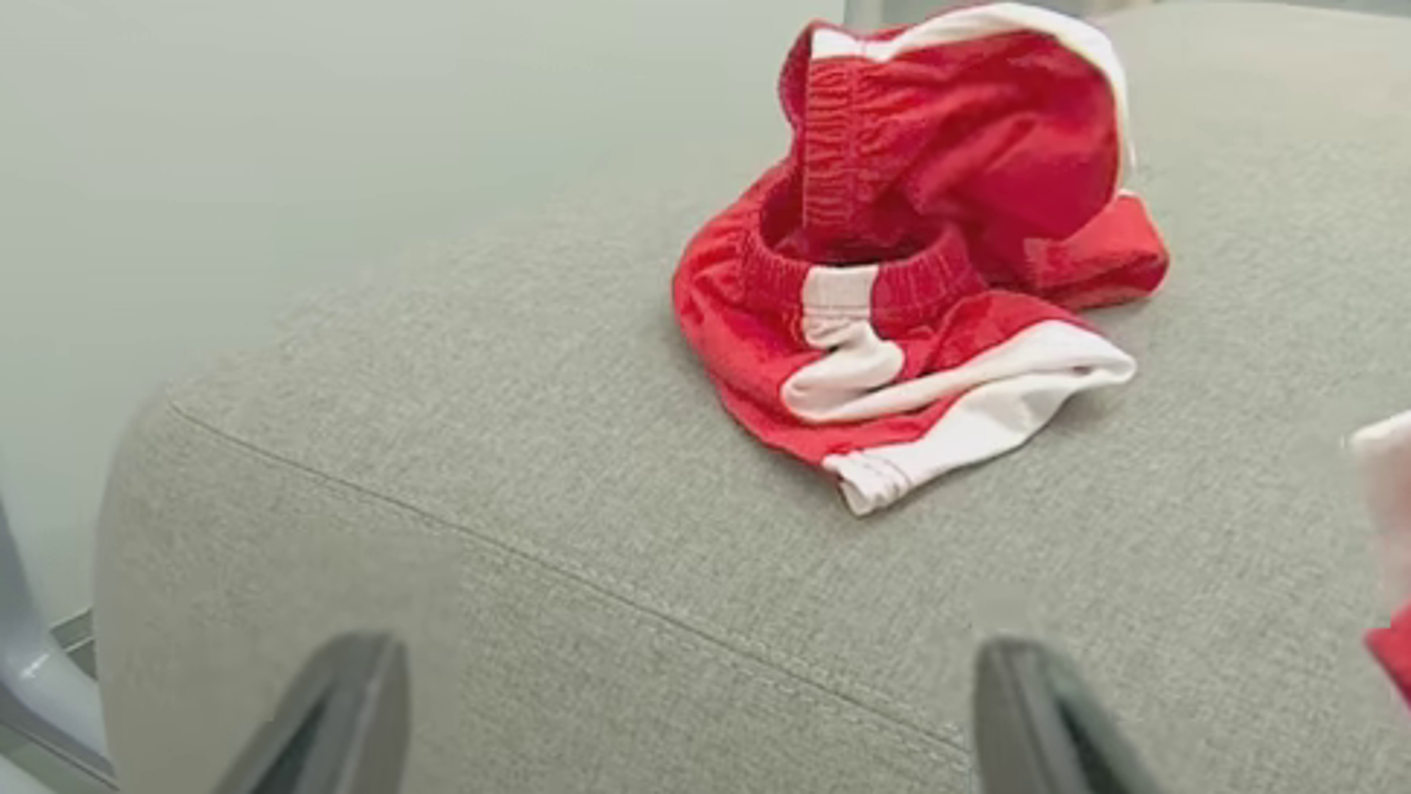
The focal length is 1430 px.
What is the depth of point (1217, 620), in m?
0.365
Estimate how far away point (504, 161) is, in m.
1.023
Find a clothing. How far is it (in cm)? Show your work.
Location: (885, 283)
Endpoints: (688, 336), (1125, 145)
Apparent size = √((1125 − 688)² + (336 − 145)²) = 477 px
Physical size ≈ 14.4 cm
Distance = focal length × physical size / apparent size = 1430 × 14.4 / 477 = 43.2 cm
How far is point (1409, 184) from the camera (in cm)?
65.3
